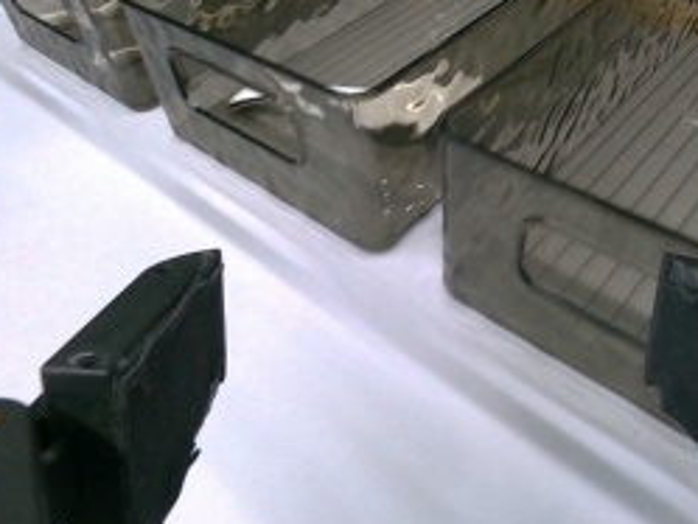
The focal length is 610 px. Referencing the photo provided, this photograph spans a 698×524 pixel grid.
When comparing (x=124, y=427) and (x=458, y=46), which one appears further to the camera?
(x=458, y=46)

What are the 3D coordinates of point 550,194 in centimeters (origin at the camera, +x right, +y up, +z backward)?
(5.5, 1.8, -16.2)

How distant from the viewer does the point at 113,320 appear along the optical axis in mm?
74

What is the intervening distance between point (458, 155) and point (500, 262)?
39mm

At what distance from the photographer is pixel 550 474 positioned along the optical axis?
7.20 inches

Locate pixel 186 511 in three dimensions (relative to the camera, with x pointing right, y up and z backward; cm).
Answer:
(-4.9, -7.6, -19.1)

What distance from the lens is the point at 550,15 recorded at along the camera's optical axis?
0.25 meters

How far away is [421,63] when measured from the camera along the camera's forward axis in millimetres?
206

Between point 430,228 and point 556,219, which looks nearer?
point 556,219

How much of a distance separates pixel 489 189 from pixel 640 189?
0.380 feet

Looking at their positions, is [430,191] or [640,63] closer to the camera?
[430,191]

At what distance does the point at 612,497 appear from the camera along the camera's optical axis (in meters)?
0.18

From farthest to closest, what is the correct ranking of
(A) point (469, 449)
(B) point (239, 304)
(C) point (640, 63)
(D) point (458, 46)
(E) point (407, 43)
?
(E) point (407, 43), (C) point (640, 63), (B) point (239, 304), (D) point (458, 46), (A) point (469, 449)

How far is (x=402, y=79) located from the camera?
20.4cm

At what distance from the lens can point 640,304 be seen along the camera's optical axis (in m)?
0.22

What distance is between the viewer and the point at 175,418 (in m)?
0.08

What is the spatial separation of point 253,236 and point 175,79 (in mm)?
83

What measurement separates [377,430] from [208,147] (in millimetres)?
167

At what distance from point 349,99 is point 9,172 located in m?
0.21

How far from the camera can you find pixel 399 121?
216mm

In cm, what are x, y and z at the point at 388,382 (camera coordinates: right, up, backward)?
(1.4, -4.1, -21.1)

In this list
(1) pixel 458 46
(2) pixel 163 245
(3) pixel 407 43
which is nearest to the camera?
(1) pixel 458 46

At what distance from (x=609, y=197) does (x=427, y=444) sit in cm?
13.6
